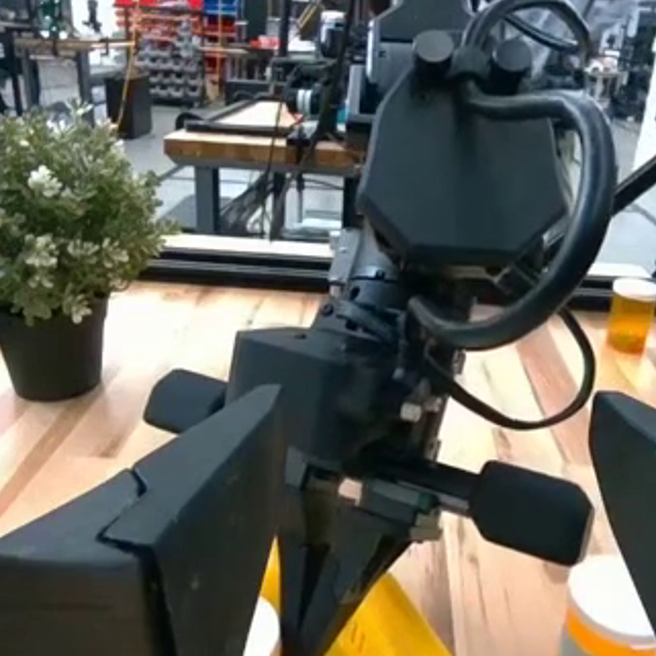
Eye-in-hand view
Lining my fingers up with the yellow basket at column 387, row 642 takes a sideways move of 0.01m left.
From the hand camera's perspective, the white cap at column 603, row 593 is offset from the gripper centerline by 0.15m down.
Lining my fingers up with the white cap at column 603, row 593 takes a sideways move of 0.08m right.
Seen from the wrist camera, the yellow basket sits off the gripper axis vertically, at 0.17m down.
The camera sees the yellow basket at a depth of 0.28m.
